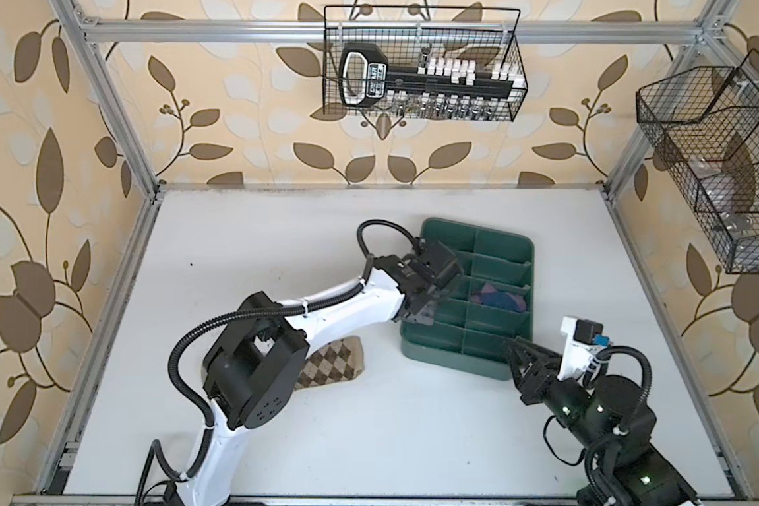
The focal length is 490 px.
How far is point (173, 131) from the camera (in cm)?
113.3
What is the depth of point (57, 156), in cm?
90.6
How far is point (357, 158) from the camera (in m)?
1.19
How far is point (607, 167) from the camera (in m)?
1.21
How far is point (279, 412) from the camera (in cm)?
56.4
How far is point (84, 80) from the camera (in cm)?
99.1
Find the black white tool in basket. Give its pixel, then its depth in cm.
(436, 87), 84.0 cm
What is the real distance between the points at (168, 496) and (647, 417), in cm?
61.7
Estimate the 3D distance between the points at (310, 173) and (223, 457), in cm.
77.2
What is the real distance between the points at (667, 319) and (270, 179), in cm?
96.4
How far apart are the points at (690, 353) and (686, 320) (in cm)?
6.8
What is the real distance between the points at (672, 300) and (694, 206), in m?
0.39
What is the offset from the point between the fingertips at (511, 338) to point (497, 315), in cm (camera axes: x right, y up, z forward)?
1.9, 1.5, 13.8
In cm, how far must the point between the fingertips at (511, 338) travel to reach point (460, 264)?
15.6
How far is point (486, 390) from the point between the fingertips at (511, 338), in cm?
16.4
